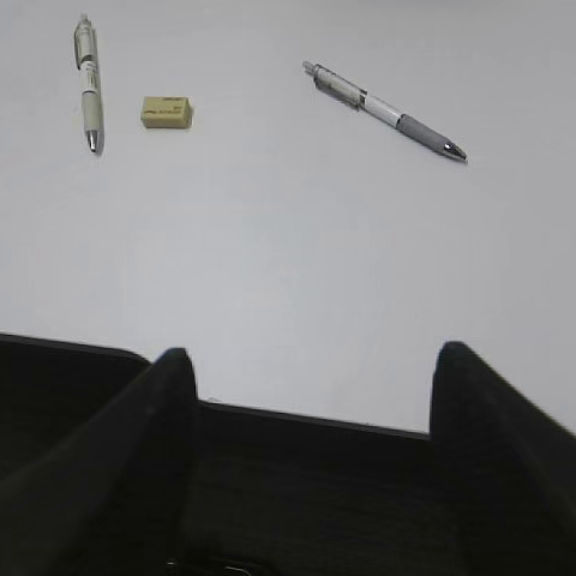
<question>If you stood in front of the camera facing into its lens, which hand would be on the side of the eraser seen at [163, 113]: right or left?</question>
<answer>right</answer>
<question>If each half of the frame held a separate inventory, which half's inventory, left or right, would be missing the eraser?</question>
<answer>right</answer>
